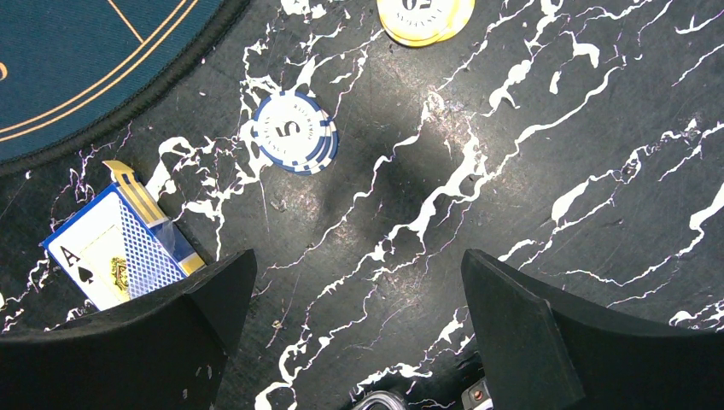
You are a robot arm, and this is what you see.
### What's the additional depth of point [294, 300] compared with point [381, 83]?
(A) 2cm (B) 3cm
(B) 3cm

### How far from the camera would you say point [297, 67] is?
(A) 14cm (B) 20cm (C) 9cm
(B) 20cm

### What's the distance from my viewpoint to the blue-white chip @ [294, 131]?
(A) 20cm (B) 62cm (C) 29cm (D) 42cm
(A) 20cm

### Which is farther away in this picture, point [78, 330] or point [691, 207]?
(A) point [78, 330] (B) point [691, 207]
(B) point [691, 207]

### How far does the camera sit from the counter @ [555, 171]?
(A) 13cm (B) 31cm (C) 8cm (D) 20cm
(D) 20cm

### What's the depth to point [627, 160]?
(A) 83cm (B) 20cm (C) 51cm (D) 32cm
(B) 20cm

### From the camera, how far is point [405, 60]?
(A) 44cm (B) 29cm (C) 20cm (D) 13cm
(C) 20cm

